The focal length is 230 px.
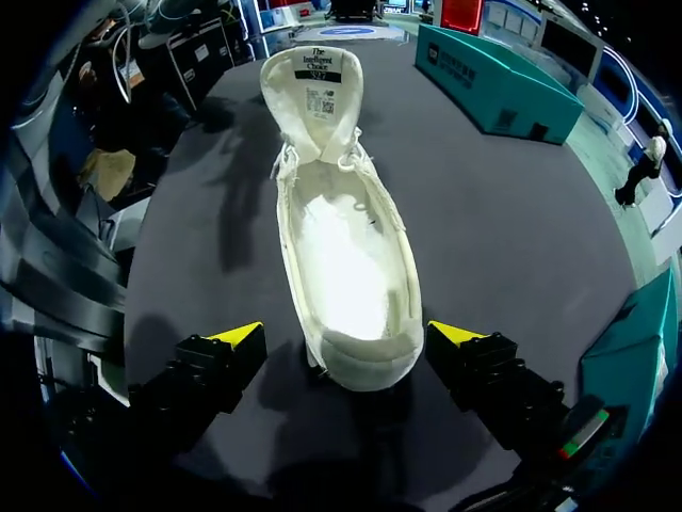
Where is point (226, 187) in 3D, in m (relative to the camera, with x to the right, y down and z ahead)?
(-0.167, -0.081, 0.278)

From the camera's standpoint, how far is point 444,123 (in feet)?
1.072

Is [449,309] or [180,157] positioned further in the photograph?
[180,157]

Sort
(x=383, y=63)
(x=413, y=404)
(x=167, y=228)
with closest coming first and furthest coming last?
(x=413, y=404), (x=167, y=228), (x=383, y=63)

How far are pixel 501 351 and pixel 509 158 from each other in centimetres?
36.5

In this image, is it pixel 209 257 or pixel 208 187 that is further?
pixel 208 187

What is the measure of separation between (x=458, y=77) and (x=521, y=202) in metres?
0.290

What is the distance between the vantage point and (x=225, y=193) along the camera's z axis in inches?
10.72

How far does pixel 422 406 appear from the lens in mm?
156

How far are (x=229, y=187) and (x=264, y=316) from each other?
0.613 ft

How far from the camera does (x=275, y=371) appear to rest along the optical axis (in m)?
0.177

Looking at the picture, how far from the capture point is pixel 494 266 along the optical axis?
0.211m

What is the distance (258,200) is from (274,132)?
145 millimetres

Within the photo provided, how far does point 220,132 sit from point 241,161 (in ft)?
0.438

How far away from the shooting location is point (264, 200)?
0.859 feet

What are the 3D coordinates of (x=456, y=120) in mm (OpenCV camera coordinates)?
(203, -230, 333)

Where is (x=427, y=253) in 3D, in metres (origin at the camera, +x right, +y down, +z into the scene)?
(0.084, 0.008, 0.222)

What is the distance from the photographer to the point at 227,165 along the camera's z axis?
299mm

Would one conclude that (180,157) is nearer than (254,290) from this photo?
No

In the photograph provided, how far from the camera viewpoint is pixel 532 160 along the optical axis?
0.289 m

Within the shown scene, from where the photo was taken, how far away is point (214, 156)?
315 millimetres

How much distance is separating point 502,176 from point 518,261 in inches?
5.50

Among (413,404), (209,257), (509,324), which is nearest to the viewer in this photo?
(413,404)
